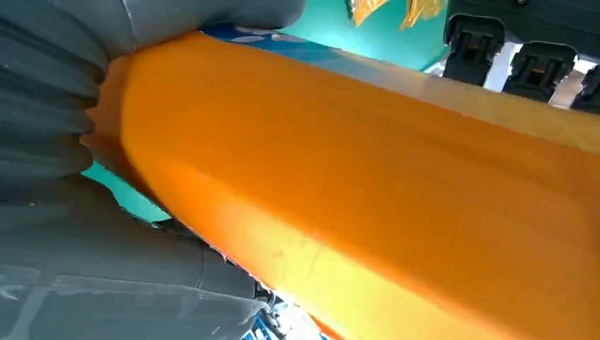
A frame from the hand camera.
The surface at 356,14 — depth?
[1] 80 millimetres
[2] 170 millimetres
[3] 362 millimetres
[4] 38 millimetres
[3] 362 millimetres
